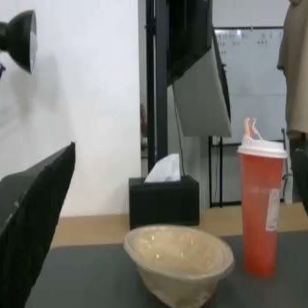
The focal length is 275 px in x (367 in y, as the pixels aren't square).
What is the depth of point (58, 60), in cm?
86.4
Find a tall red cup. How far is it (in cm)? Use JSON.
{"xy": [262, 203], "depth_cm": 50.2}
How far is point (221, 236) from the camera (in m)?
0.703
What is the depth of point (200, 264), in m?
0.482
